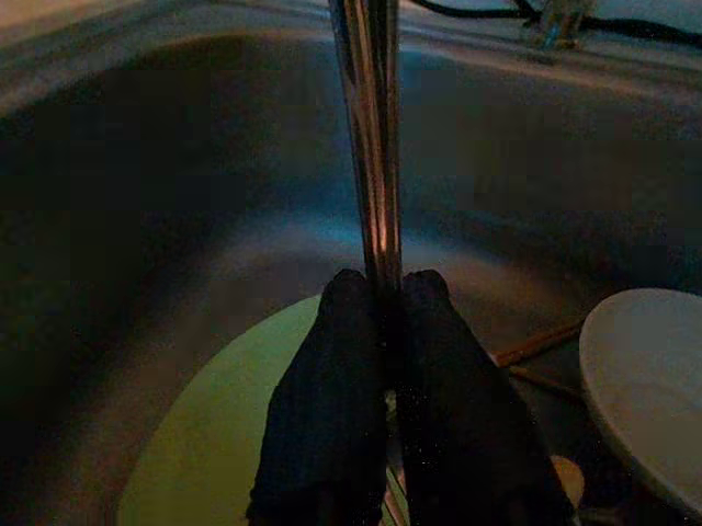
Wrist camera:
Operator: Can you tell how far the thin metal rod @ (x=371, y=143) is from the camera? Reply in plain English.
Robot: It's about 0.078 metres away.
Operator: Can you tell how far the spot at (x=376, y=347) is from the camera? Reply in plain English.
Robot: It's about 0.071 metres away.
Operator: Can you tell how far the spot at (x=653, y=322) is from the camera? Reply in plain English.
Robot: It's about 0.300 metres away.
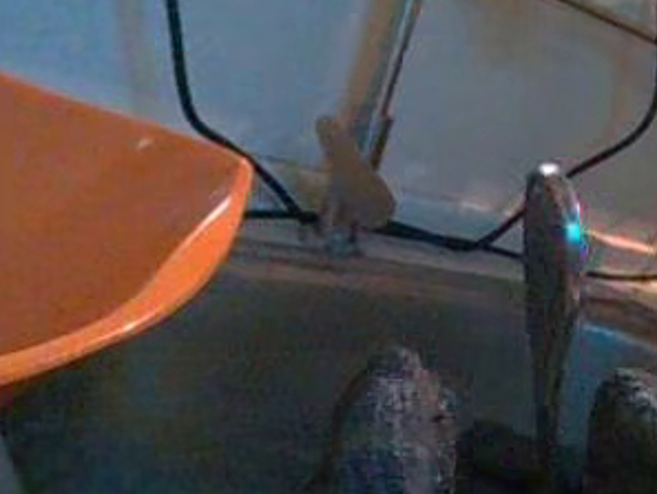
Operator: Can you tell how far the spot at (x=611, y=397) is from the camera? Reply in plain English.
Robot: It's about 0.090 metres away.
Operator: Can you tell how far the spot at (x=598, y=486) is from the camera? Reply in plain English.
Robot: It's about 0.086 metres away.
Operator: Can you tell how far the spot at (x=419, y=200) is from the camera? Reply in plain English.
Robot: It's about 0.669 metres away.
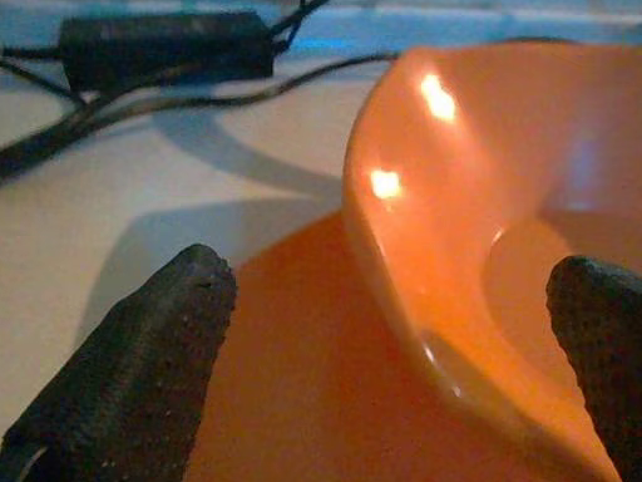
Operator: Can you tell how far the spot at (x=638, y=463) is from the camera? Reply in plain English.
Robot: It's about 0.072 metres away.
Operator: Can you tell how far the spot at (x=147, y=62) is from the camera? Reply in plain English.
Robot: It's about 0.336 metres away.
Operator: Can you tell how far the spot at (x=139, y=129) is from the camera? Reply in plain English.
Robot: It's about 0.301 metres away.
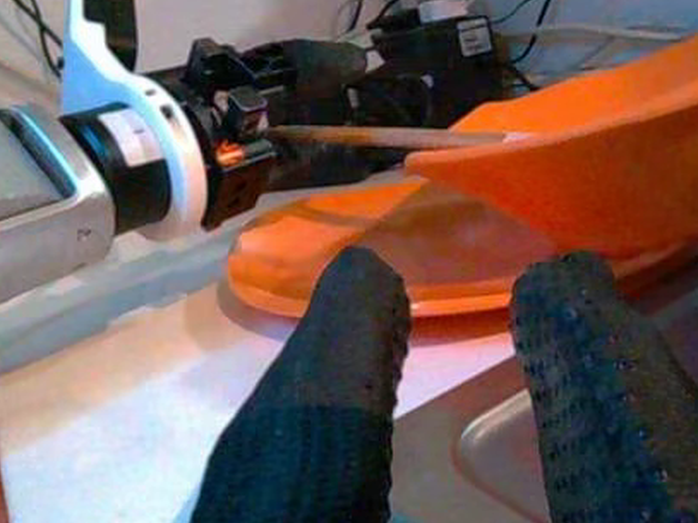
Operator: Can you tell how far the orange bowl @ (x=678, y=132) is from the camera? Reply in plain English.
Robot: It's about 0.188 metres away.
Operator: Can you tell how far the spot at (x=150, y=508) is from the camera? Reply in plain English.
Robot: It's about 0.190 metres away.
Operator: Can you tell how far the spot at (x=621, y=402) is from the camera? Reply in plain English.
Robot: It's about 0.067 metres away.
